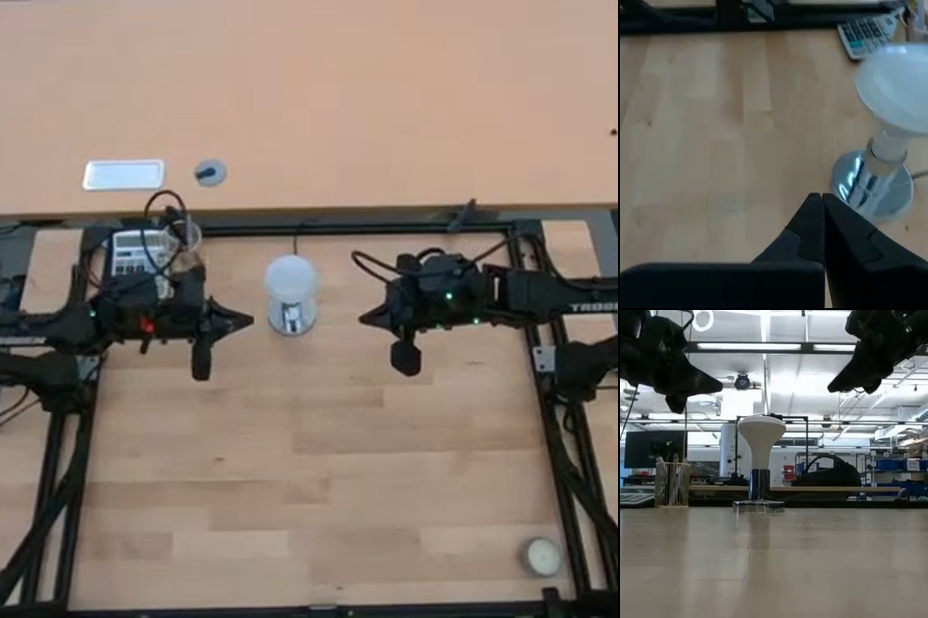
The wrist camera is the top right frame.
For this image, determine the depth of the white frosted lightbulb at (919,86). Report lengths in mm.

194 mm.

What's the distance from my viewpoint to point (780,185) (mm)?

346 mm.

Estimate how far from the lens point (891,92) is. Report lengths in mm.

197 mm.

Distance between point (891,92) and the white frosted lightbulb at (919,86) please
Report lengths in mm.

20 mm.

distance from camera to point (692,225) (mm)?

318 mm.

